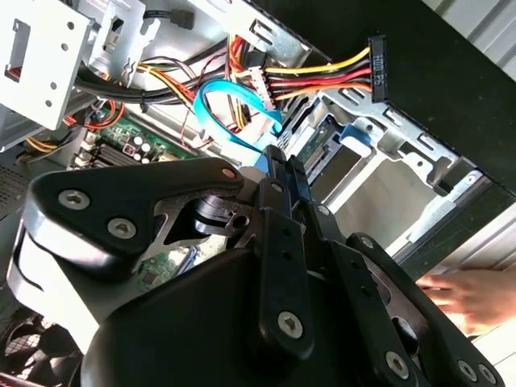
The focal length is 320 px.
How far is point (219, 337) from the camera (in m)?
0.064
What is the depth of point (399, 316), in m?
0.100
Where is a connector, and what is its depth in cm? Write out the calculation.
Location: (376, 42)
Endpoints: (377, 36), (379, 102)
Apparent size = √((379 − 377)² + (102 − 36)²) = 66 px
True size ≈ 2.3 cm
Depth = focal length × true size / apparent size = 320 × 2.3 / 66 = 11.2 cm
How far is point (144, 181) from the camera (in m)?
0.090
